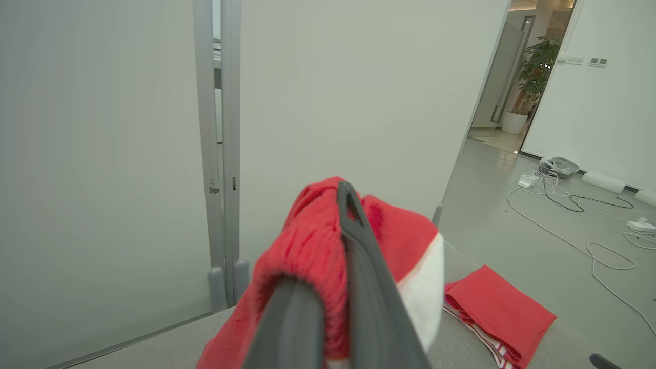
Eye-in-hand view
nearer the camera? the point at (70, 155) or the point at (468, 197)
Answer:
The point at (70, 155).
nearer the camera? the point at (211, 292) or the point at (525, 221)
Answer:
The point at (211, 292).
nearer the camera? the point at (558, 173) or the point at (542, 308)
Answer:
The point at (542, 308).
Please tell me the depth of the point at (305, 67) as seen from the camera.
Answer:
0.601 meters.
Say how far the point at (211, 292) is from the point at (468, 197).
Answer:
1.983 meters.
